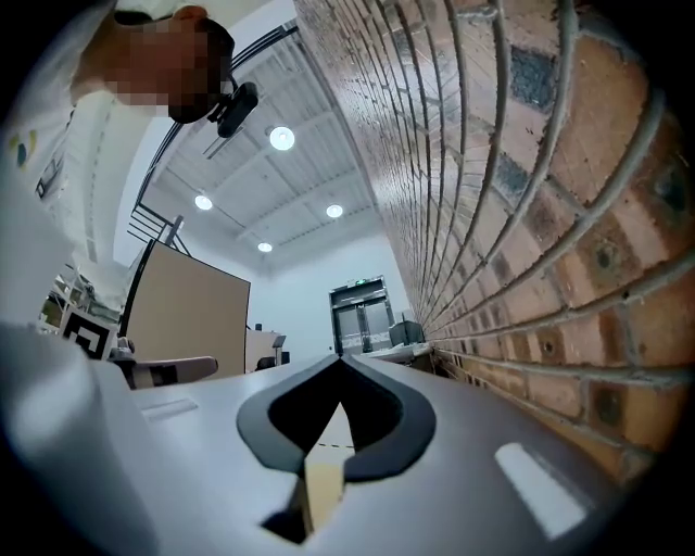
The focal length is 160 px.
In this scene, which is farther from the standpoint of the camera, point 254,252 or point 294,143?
point 254,252

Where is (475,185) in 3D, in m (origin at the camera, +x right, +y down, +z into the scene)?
(0.193, -0.135, 0.190)

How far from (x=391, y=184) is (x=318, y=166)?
4.068m

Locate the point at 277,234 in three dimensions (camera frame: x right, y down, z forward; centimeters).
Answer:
(-259.9, -154.1, 578.9)

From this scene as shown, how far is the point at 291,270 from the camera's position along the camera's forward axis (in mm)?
5828

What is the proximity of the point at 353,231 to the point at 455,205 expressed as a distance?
541.3 centimetres

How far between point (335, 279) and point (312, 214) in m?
2.365

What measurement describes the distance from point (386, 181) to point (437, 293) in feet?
2.841

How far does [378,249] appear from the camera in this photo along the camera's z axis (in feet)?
16.363

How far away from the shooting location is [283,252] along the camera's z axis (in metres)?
6.264

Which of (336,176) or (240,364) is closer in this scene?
(240,364)

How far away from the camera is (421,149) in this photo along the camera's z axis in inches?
12.26

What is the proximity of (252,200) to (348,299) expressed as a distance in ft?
13.901

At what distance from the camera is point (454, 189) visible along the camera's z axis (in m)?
0.256

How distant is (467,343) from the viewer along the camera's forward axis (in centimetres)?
40.7

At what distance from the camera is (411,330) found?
195.6 cm

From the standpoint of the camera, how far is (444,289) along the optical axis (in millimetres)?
545

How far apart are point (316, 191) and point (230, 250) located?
3473mm

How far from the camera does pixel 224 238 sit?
4.701m

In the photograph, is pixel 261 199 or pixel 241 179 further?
pixel 261 199

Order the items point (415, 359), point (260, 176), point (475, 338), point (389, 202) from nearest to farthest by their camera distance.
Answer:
1. point (475, 338)
2. point (415, 359)
3. point (389, 202)
4. point (260, 176)

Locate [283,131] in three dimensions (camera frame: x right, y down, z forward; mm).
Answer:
(-1349, -3086, 2729)

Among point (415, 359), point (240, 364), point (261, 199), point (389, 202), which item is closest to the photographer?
point (415, 359)
